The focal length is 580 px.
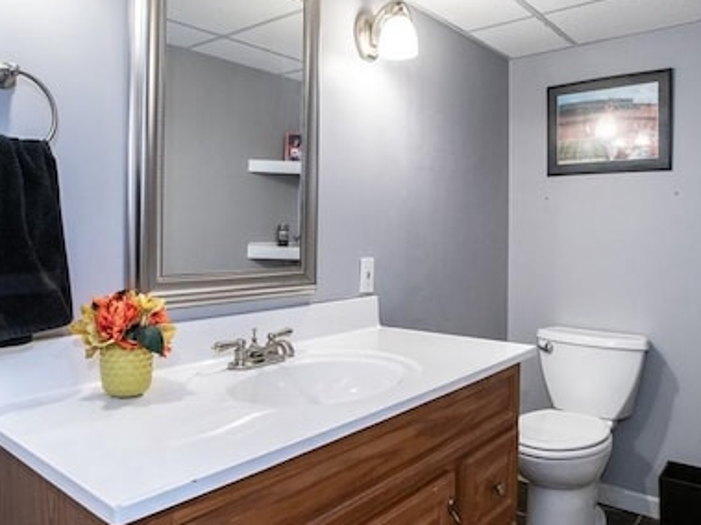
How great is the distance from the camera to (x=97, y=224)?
4.03ft

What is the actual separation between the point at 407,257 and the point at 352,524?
1.21 meters

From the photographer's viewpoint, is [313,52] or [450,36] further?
[450,36]

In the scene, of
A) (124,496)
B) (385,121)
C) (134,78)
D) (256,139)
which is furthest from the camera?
(385,121)

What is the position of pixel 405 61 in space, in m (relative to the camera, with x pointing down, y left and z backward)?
(-0.74, -0.20, -2.13)

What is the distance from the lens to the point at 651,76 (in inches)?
97.9

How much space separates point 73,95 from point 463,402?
3.67 feet

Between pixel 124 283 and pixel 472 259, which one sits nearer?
pixel 124 283

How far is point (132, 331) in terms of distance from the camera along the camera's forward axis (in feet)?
3.60

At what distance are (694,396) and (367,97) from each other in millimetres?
1806

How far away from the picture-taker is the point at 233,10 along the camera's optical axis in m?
1.50

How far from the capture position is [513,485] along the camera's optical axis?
66.8 inches

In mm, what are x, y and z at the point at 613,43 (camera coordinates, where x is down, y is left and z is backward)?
(-951, -1130, -2578)

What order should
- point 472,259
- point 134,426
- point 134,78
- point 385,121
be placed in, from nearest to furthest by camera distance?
point 134,426 → point 134,78 → point 385,121 → point 472,259

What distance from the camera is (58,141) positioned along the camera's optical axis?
3.81ft

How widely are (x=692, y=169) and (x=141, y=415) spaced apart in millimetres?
2334

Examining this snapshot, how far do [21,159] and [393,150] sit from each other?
1311mm

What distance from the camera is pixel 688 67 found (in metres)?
2.42

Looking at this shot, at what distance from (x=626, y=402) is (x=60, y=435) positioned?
86.9 inches

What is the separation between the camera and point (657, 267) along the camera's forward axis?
99.1 inches

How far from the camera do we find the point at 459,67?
8.08ft

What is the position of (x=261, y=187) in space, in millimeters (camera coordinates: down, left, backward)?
(-211, 253, -1616)

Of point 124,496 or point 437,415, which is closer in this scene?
point 124,496
